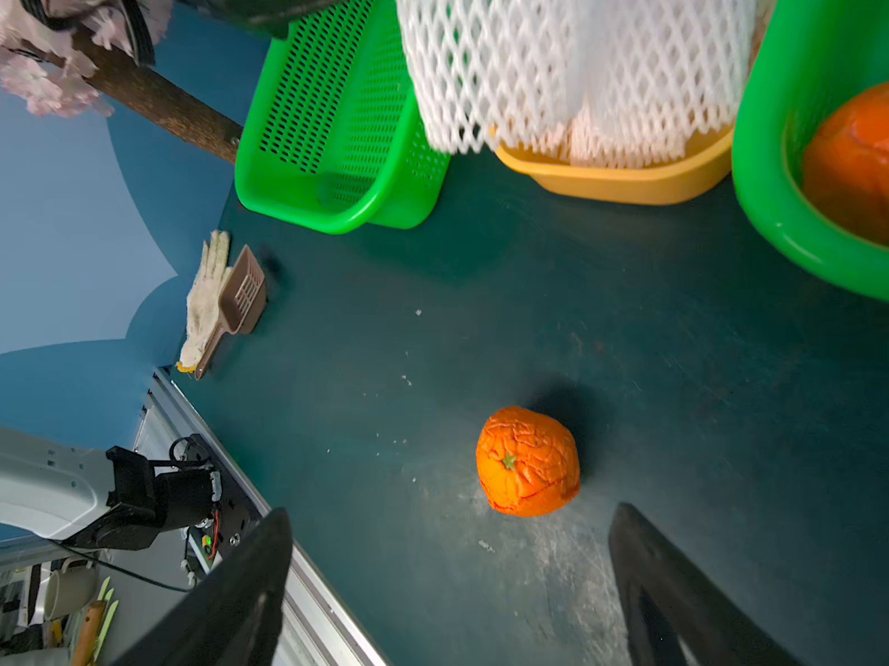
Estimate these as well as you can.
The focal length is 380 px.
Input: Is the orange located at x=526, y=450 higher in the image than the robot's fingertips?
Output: yes
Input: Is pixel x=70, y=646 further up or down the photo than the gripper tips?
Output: down
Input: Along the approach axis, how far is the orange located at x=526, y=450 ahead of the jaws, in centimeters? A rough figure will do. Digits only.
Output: 10
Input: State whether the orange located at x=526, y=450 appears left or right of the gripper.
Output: right
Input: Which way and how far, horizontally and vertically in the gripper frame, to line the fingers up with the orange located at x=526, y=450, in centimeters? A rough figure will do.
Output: right by 5, then down by 7
